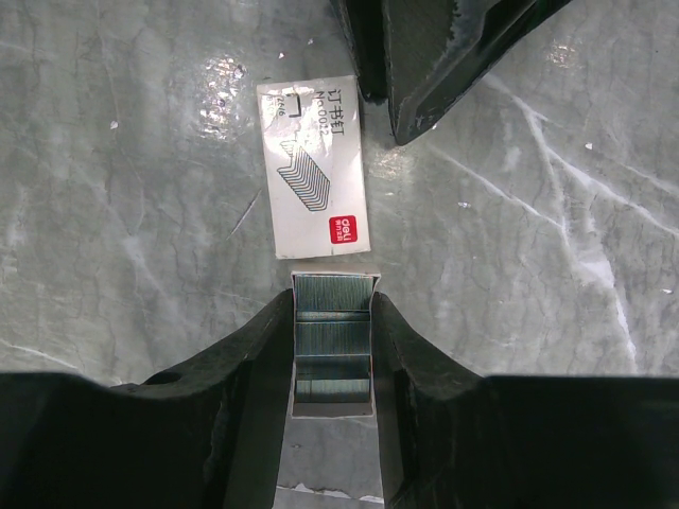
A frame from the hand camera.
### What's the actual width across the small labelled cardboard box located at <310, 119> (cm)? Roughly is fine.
3

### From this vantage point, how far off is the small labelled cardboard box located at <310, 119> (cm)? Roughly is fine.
13

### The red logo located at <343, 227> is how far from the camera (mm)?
132

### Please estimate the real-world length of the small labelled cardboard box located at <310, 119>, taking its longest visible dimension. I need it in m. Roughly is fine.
0.05

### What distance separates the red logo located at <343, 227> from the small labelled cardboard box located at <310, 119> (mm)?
34

